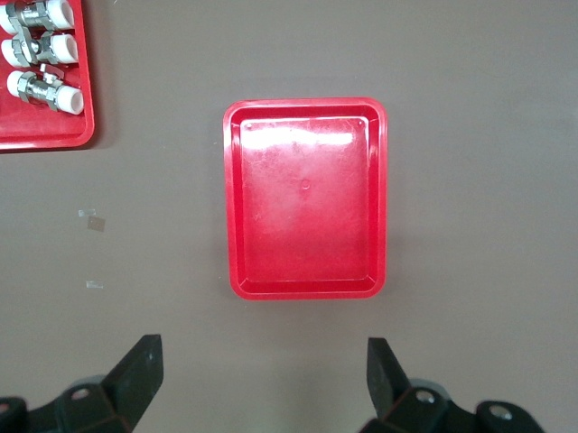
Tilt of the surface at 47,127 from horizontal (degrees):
1
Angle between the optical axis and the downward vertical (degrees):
7
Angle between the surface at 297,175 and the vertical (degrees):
90
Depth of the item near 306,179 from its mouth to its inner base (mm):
31
